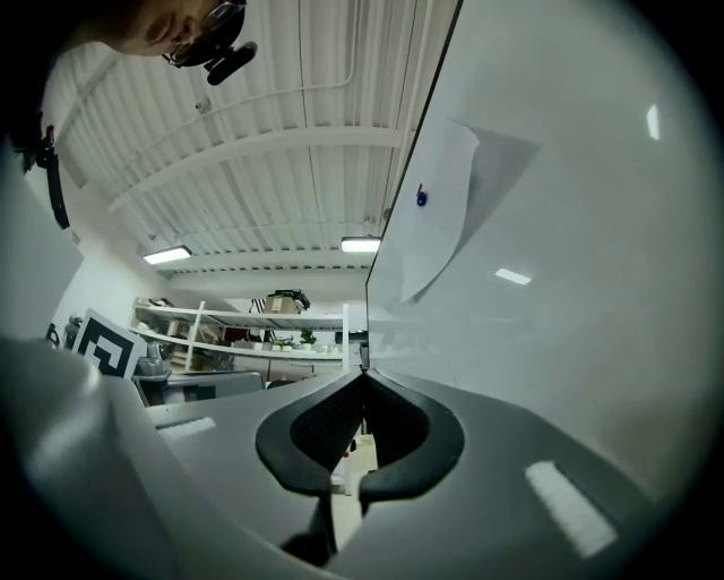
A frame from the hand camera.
The spot at pixel (220, 286) has a depth from the camera of 2.47 meters.
The spot at pixel (404, 230) has a depth from the camera of 0.39 meters.
The spot at pixel (363, 230) has a depth from the camera of 2.09 meters.
The spot at pixel (401, 197) has a depth from the camera of 0.42 meters.
The spot at pixel (488, 303) has a depth from the camera of 0.15 meters.
The spot at pixel (310, 156) has a depth from the camera of 1.26 meters.
